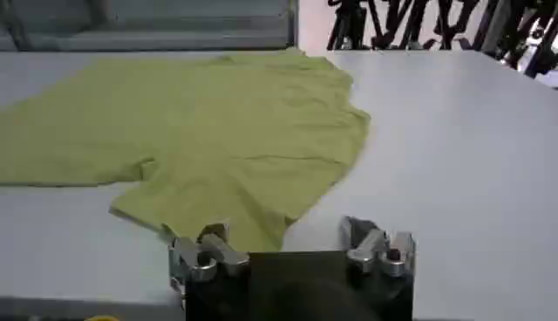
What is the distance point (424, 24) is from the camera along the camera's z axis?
1.218m

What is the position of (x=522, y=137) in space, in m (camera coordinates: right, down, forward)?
(0.282, -0.033, 0.335)

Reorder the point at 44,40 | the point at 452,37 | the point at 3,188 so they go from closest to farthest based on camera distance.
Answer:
the point at 3,188, the point at 44,40, the point at 452,37

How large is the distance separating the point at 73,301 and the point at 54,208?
0.108 m

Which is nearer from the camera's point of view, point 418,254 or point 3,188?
point 418,254

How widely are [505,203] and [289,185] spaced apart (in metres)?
0.187

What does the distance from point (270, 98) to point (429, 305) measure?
34.0cm

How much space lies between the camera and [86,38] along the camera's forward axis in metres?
1.137

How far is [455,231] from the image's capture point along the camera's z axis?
0.733 feet

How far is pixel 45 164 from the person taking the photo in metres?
0.307

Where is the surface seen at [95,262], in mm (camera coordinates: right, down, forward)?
(-135, 69, 206)

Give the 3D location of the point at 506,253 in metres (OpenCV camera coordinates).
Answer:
(0.162, 0.063, 0.206)

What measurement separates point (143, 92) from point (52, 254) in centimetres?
31.9

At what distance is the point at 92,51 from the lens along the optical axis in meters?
1.139

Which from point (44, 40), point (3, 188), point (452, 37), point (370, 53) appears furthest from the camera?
point (452, 37)

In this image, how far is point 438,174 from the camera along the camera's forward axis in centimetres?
28.1

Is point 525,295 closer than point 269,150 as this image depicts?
Yes

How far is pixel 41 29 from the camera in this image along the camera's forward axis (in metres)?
1.066

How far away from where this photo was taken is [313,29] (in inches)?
53.95

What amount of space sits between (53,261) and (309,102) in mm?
339

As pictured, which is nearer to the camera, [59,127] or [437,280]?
[437,280]

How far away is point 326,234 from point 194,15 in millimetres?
1439

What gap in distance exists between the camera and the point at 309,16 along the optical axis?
1.335m
